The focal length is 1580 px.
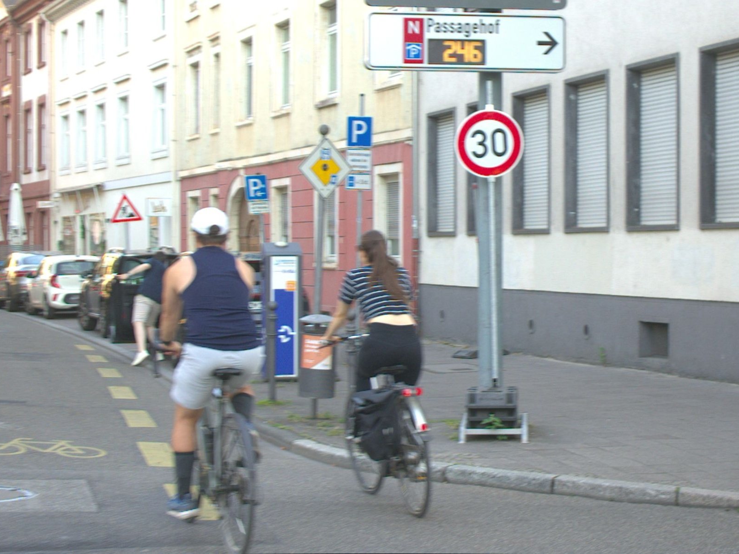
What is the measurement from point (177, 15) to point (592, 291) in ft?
90.3

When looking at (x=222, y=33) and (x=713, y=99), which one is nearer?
(x=713, y=99)

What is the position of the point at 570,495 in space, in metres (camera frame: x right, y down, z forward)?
(1.40, 1.51, 11.02)

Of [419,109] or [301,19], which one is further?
[301,19]

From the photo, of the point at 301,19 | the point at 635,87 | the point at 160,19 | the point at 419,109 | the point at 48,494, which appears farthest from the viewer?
the point at 160,19

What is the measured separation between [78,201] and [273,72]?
22.3 meters

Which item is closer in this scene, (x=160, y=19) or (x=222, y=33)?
(x=222, y=33)

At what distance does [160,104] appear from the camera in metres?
47.1

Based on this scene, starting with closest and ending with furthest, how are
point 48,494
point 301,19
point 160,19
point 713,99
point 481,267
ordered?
point 48,494, point 713,99, point 481,267, point 301,19, point 160,19

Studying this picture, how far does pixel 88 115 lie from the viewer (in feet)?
182

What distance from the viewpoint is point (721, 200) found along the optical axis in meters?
17.8

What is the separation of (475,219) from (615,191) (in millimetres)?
4747

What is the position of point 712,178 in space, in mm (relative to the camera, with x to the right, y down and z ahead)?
(3908, -1112, 18011)

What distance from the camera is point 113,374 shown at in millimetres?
20763

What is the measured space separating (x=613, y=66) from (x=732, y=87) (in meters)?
2.92

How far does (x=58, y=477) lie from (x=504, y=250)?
46.3 feet

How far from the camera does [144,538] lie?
8346mm

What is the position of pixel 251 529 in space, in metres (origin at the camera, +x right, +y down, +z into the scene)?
(-0.58, 1.24, 7.83)

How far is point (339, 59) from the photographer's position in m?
32.1

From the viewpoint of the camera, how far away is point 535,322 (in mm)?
22910

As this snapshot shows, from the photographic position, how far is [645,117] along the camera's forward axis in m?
19.6

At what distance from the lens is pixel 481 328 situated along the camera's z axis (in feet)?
82.3

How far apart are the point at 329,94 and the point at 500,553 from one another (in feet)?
81.6
